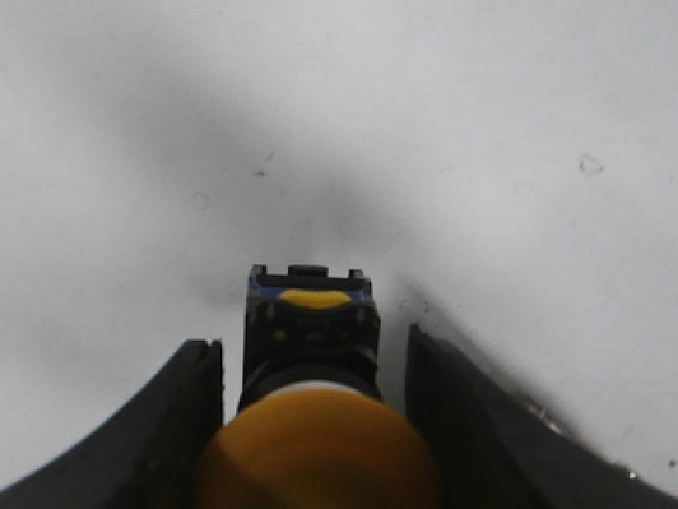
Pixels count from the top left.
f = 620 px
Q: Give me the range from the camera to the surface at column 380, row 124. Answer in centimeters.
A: Somewhere near 19.2 centimeters.
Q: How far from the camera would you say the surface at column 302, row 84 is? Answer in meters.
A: I'd estimate 0.184 meters.
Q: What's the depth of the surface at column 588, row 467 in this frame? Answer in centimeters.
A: Depth: 7.9 centimeters.
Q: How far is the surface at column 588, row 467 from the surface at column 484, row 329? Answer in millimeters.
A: Just about 140 millimeters.
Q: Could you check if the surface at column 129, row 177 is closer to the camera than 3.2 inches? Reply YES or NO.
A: NO.
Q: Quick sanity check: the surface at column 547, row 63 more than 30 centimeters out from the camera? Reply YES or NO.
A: NO.
